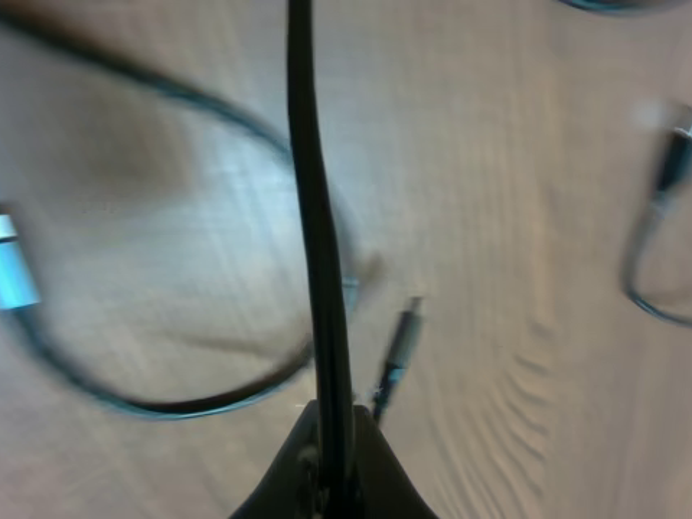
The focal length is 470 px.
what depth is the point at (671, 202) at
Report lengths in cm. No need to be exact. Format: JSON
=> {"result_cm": 26}
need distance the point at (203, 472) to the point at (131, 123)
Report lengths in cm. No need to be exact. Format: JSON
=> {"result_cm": 15}
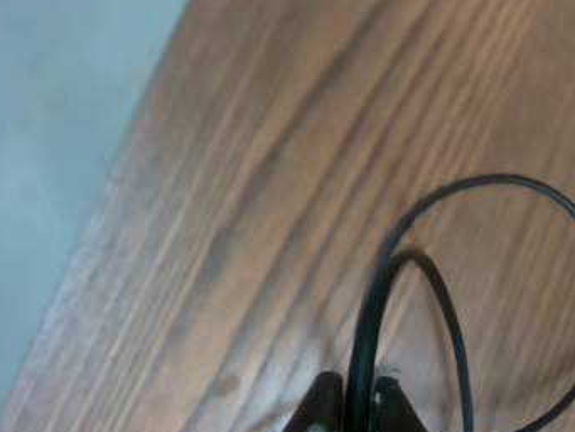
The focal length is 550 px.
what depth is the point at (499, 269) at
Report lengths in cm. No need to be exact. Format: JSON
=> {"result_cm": 24}
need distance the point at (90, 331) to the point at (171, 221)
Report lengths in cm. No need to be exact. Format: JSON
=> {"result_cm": 6}
